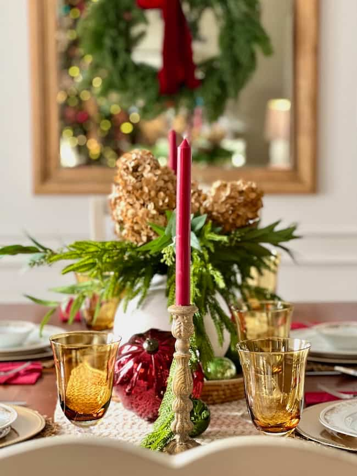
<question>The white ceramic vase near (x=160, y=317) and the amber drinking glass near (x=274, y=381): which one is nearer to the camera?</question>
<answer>Checking the white ceramic vase near (x=160, y=317) against the amber drinking glass near (x=274, y=381), the one with less depth is the amber drinking glass.</answer>
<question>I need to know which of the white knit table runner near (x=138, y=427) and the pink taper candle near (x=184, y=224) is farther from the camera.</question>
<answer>As for the white knit table runner near (x=138, y=427) and the pink taper candle near (x=184, y=224), the farther away is the white knit table runner.</answer>
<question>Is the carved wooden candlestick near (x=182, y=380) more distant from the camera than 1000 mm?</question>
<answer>yes</answer>
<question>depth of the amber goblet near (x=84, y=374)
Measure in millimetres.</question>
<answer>From the viewpoint of this photo, the amber goblet near (x=84, y=374) is 1675 mm away.</answer>
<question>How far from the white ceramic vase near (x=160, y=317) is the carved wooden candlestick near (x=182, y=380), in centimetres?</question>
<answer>A straight line from the carved wooden candlestick near (x=182, y=380) to the white ceramic vase near (x=160, y=317) would be 44.1 cm long.</answer>
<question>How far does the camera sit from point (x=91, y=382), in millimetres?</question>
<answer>The distance from the camera to point (x=91, y=382) is 1671 mm.</answer>
